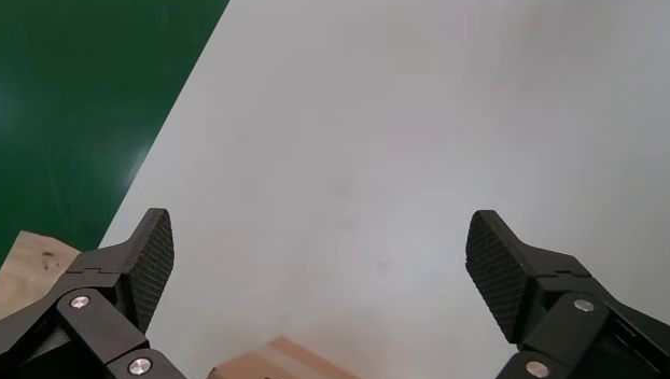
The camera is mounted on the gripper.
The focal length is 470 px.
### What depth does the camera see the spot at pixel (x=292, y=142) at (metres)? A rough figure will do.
approx. 0.52 metres

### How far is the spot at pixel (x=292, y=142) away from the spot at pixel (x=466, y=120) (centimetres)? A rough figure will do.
approx. 19 centimetres

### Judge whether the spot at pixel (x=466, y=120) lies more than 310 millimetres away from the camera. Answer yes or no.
yes

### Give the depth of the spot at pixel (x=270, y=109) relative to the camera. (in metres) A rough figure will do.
approx. 0.52 metres

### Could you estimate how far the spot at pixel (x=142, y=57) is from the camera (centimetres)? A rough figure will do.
approx. 52 centimetres

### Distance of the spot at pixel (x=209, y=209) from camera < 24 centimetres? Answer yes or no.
no

